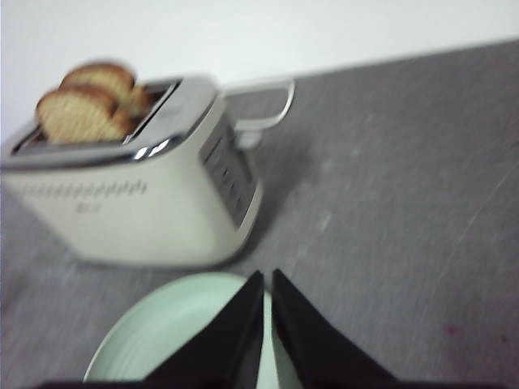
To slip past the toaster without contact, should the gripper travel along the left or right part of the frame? right
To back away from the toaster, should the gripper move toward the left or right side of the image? right
